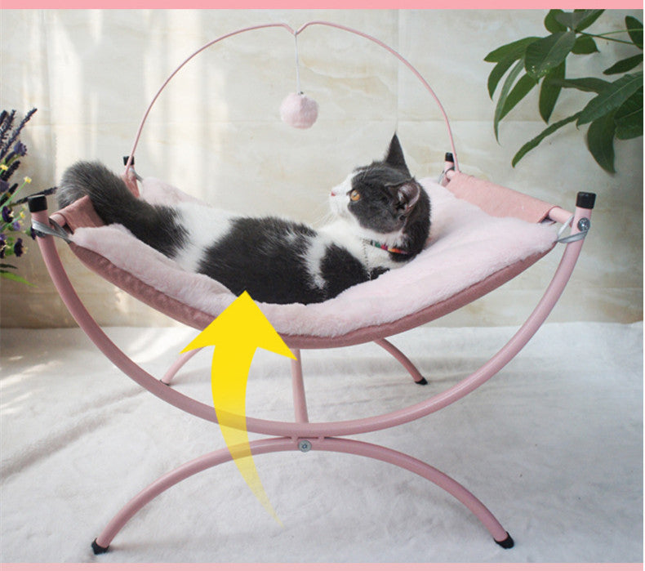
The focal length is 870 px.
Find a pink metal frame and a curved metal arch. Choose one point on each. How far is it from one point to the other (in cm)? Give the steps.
Pink metal frame: at (301, 422), depth ≈ 88.6 cm
Curved metal arch: at (318, 444), depth ≈ 85.3 cm
Difference in the image plane ≈ 2.3 cm
Depth difference = 88.6 - 85.3 = 3.3 cm
Straight-line distance = √(difference in the image plane² + depth difference²) = √(2.3² + 3.3²) = 4.0 cm
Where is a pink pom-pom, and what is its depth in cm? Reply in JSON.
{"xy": [299, 110], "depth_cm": 98.2}
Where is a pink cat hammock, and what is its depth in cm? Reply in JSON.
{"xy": [356, 315], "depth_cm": 79.8}
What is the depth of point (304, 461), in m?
0.977
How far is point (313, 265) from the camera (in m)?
0.896
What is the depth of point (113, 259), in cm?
75.9
